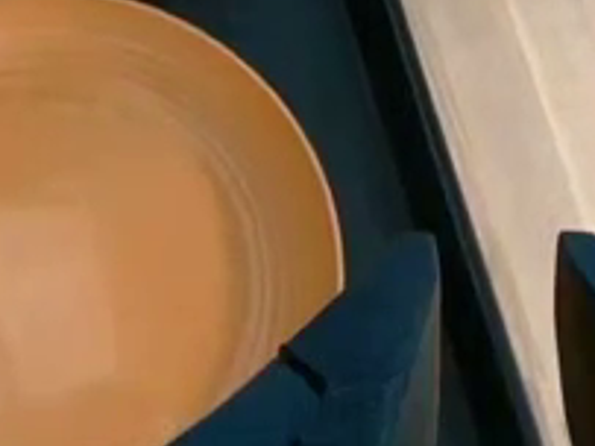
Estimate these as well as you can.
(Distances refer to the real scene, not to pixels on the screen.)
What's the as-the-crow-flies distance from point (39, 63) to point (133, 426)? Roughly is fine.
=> approximately 162 millimeters
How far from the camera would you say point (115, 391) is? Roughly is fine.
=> approximately 417 millimeters
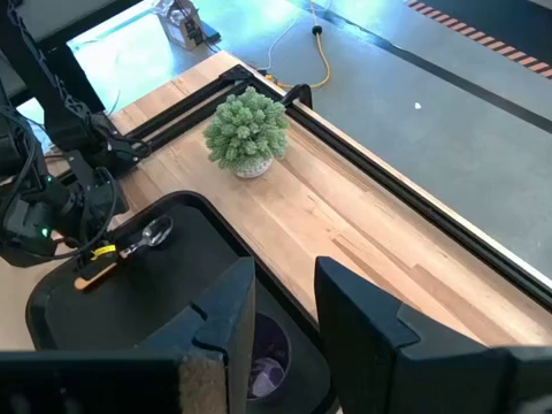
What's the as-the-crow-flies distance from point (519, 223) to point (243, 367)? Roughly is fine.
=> approximately 1727 millimeters
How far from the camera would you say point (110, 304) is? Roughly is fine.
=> approximately 598 millimeters
